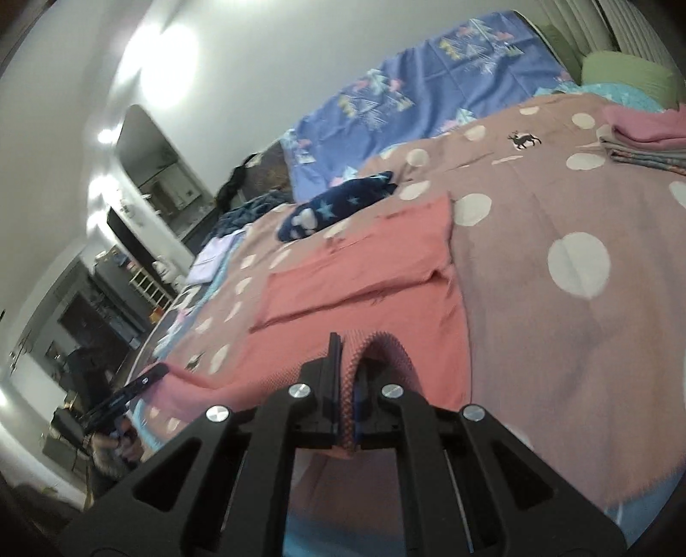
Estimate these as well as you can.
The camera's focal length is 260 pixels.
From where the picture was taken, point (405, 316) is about 28.3 cm away.
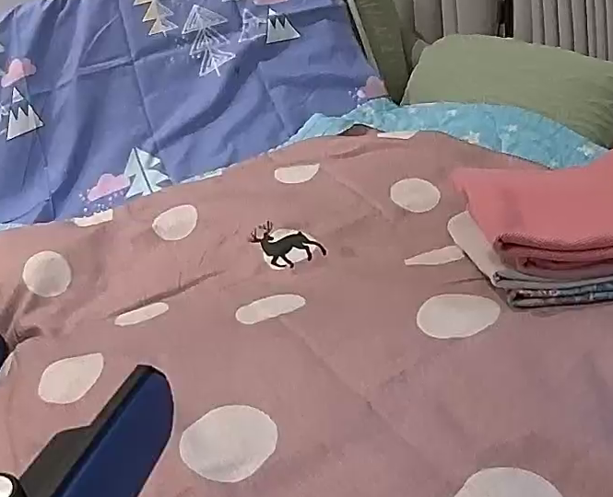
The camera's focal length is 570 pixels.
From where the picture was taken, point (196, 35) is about 117.9 cm away.
